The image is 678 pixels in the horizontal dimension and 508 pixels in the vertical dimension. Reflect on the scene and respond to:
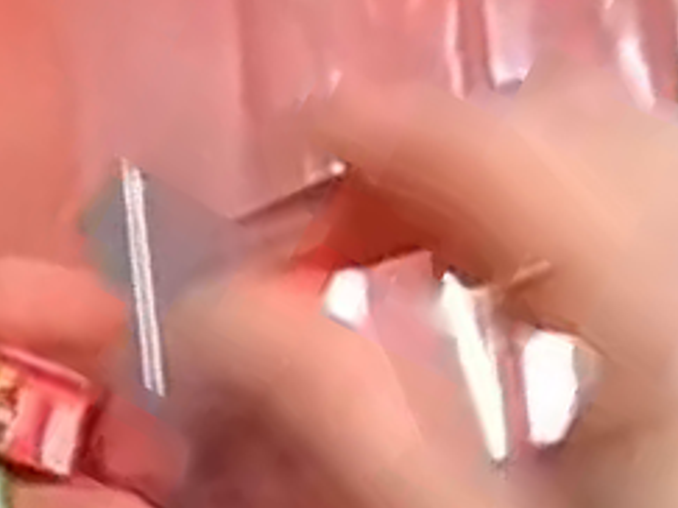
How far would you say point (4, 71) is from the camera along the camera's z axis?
0.316 metres

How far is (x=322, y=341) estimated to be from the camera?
0.692ft

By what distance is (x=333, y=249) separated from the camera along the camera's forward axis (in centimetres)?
21.7

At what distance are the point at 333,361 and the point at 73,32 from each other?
0.443 feet

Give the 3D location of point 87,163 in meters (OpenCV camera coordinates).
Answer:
(-0.049, -0.018, 0.310)

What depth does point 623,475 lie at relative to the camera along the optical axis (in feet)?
0.587

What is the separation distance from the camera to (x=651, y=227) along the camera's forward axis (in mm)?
184

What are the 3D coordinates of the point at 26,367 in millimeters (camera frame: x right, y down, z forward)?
(-51, 18, 258)

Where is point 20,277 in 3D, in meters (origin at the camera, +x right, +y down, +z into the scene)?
(-0.055, 0.004, 0.275)

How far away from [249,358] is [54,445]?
0.180 ft

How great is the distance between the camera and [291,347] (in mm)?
213

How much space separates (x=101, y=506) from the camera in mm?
249

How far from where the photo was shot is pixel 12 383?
25.8 cm

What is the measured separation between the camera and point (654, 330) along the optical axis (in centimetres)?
18.0
